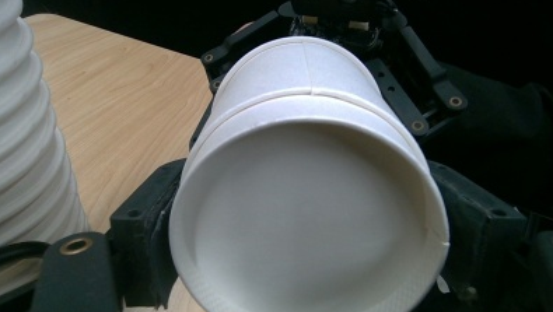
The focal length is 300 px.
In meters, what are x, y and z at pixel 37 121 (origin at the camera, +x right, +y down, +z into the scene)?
(-0.086, -0.013, 0.107)

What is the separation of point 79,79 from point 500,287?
482mm

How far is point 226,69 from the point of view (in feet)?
0.563

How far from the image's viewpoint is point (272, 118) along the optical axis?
62mm

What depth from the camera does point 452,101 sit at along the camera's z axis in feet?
0.469

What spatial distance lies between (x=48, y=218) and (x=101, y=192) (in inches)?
6.73

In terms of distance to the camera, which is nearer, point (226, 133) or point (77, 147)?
point (226, 133)

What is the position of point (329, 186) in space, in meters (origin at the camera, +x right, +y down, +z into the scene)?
(0.012, 0.007, 0.069)

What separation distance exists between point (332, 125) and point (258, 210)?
2.6 cm

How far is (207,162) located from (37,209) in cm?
10.0

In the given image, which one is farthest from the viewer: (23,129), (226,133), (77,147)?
(77,147)

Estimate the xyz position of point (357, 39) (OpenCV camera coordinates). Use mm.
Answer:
(41, -59, 157)

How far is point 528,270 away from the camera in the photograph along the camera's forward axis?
64 mm

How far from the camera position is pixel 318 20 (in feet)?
0.509

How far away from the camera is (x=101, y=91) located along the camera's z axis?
39.5cm

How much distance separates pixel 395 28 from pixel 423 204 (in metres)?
0.119

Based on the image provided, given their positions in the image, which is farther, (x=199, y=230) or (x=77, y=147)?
(x=77, y=147)

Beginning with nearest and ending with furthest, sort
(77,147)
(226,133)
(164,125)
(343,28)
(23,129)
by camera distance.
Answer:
(226,133) → (23,129) → (343,28) → (77,147) → (164,125)

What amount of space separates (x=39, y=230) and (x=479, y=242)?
0.509 feet

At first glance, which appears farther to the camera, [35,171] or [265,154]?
[35,171]

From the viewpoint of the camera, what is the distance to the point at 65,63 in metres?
0.424

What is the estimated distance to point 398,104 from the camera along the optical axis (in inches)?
5.72

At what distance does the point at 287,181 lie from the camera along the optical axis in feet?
0.226
